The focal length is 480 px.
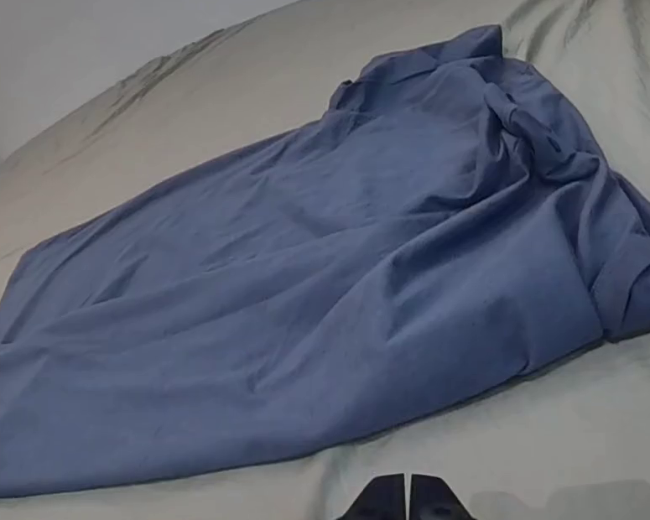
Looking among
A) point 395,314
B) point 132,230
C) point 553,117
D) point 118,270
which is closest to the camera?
point 395,314

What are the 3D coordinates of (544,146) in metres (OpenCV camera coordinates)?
(0.130, -0.070, 0.259)

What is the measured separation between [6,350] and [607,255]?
537 millimetres

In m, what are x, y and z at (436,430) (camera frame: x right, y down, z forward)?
(0.049, 0.077, 0.202)

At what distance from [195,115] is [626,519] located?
72.6cm

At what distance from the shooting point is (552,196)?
9.33 inches

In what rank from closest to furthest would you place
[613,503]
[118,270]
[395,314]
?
[613,503], [395,314], [118,270]

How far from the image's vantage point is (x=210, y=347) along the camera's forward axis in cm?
30.6

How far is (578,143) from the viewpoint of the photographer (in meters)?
0.293

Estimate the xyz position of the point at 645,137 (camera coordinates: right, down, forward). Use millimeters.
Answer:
(224, -91, 279)

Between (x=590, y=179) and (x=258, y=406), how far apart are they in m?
0.227

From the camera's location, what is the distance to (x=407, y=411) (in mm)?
210

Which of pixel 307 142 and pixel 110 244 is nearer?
pixel 307 142

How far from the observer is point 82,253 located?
0.512m

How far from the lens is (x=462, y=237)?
0.253 m

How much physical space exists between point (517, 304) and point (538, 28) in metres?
0.433

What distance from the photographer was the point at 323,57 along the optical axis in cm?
67.7

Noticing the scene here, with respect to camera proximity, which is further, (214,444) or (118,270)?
(118,270)

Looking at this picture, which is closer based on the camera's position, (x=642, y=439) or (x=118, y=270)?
(x=642, y=439)

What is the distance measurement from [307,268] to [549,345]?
0.171 m

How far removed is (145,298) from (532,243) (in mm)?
303

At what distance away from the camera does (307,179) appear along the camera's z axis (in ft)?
1.345

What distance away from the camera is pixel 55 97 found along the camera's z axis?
1.372m
